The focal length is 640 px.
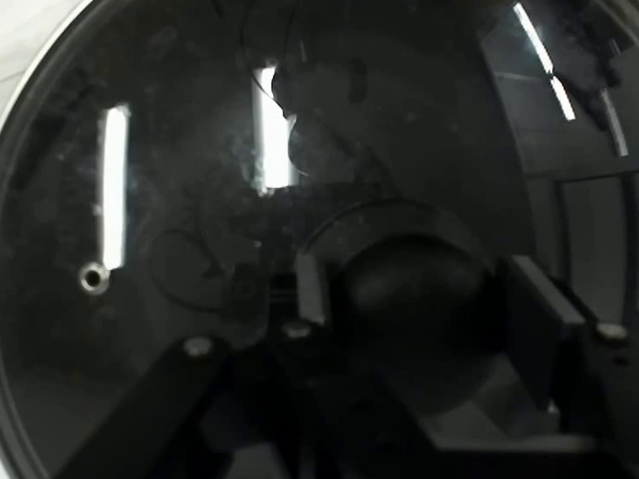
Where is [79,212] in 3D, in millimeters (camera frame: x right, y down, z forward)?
(-81, -9, 211)

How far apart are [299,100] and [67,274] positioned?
0.098 meters

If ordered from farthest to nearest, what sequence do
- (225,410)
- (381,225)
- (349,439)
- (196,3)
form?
1. (196,3)
2. (381,225)
3. (225,410)
4. (349,439)

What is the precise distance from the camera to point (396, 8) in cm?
21.7

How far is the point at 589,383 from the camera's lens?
0.113m

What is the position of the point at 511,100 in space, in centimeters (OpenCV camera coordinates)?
(6.7, -4.9, 22.4)

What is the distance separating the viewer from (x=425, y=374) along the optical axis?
0.539ft

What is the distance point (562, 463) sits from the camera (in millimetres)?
96

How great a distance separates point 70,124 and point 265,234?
75 millimetres

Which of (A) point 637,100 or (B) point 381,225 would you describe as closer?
(B) point 381,225

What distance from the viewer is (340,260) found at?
0.170m

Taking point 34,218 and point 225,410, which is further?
point 34,218

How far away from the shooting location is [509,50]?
0.223 metres

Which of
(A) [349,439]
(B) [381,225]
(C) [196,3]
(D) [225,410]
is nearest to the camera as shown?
(A) [349,439]

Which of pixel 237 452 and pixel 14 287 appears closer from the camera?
pixel 237 452

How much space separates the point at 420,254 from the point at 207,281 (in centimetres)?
8.1

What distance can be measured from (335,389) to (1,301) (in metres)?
0.154

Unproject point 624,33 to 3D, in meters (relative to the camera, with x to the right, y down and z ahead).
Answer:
(0.103, -0.070, 0.219)

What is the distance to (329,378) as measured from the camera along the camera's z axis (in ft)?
0.343

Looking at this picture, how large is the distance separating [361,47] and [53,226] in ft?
0.394

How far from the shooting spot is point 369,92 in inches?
8.53

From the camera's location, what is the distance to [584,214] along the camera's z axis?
0.757 feet

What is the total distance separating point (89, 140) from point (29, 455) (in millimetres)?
107
